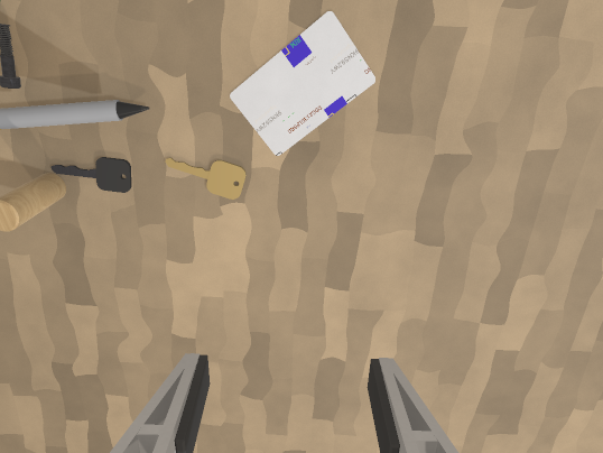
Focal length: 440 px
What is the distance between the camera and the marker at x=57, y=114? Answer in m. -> 0.297 m.
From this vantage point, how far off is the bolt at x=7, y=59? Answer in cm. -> 28.7 cm.
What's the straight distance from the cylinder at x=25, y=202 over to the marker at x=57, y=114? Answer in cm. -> 6.3 cm.
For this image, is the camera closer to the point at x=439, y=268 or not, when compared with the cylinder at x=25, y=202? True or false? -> False.
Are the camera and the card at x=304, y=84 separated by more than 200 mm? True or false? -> True.
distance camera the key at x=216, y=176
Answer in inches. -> 12.8 in.
